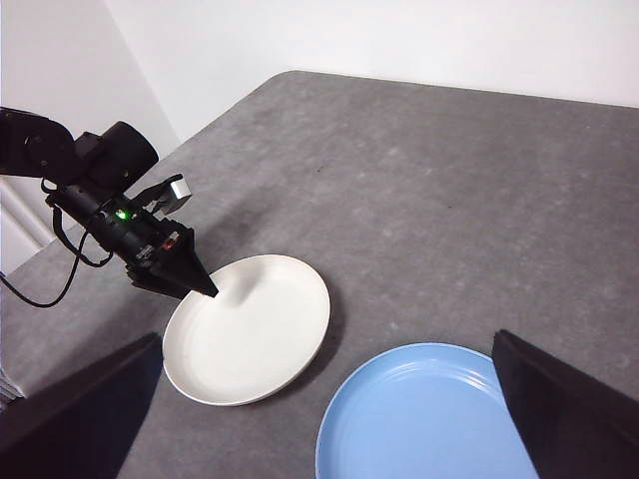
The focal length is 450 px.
right of the claw: the blue plate seen at (430, 420)?
a) No
b) Yes
-> b
How far must I translate sideways so my jaws align with the white plate seen at (249, 329)?
a) left 9.1 cm
b) right 9.1 cm
-> a
Give the vertical distance between the gripper's pointing direction and the blue plate seen at (430, 420) in the hand-mounted camera view.
a) up 23.0 cm
b) down 23.0 cm
-> b
How much does the wrist need to advance for the fingertips to be even with the blue plate seen at (430, 420)?
a) 34.7 cm
b) 8.4 cm
c) 13.5 cm
d) 21.7 cm
-> d
Along the gripper's forward direction, how far do the fingertips have left to the white plate seen at (249, 329)?
a) 34.5 cm
b) 56.1 cm
-> a
